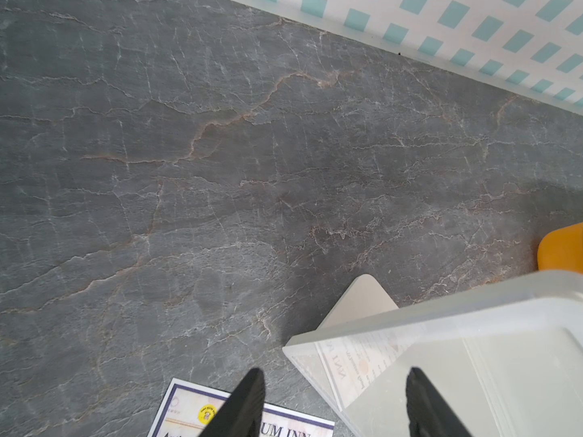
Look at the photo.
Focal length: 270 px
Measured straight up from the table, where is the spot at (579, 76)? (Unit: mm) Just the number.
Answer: 24
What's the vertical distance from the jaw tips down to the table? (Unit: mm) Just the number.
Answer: 157
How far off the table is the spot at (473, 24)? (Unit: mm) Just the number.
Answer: 34
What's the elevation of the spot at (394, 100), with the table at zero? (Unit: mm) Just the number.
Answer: 0
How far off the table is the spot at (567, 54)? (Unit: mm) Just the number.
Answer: 46
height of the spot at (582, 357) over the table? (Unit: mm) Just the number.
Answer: 201
